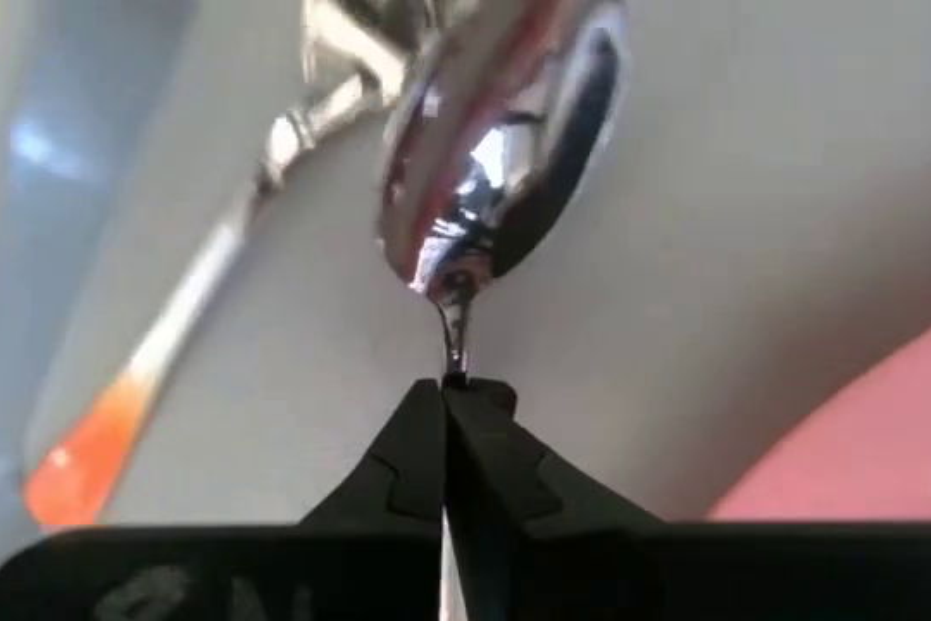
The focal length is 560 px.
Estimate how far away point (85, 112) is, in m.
0.113
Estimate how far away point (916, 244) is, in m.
0.086
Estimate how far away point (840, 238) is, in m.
0.089
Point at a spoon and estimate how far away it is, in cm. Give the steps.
Pixel: (497, 130)
Edges: (394, 112), (561, 209)
Span in the image = sqrt((561 - 394)**2 + (209 - 112)**2) = 193 px
True span ~ 3.3 cm
Distance = focal length * true span / span in the image = 560 * 3.3 / 193 = 9.6 cm
